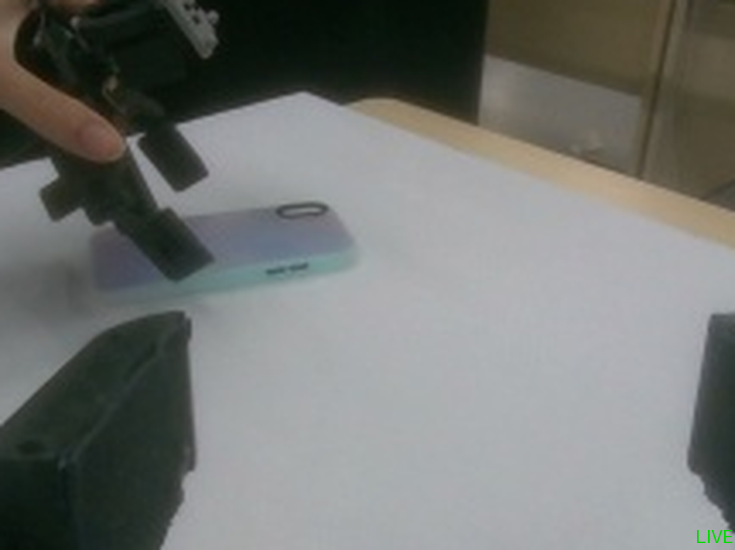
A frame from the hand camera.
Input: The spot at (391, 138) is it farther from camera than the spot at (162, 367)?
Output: yes
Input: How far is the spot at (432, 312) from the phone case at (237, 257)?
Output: ~119 mm
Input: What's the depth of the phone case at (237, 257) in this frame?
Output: ~424 mm
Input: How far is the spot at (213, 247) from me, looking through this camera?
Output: ~435 mm
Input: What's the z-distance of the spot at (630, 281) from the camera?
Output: ~407 mm
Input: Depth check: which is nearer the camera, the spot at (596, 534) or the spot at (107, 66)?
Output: the spot at (596, 534)
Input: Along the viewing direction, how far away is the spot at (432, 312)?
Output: ~381 mm
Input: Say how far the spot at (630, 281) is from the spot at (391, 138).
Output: ~258 mm
